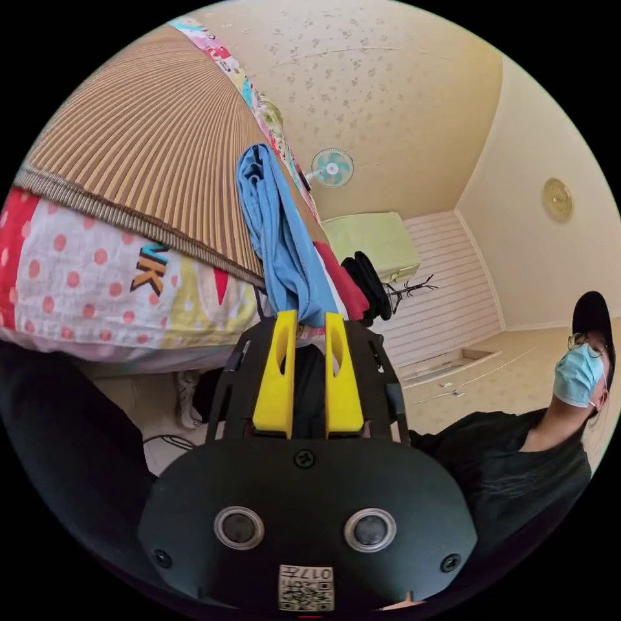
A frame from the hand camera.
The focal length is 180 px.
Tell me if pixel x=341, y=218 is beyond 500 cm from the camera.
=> no
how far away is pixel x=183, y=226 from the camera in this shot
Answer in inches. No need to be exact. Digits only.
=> 5
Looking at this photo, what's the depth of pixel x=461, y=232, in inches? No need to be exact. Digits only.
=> 79
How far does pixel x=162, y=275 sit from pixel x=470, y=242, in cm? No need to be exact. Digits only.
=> 328
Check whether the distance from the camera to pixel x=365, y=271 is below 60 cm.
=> no
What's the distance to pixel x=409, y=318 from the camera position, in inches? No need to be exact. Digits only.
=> 85
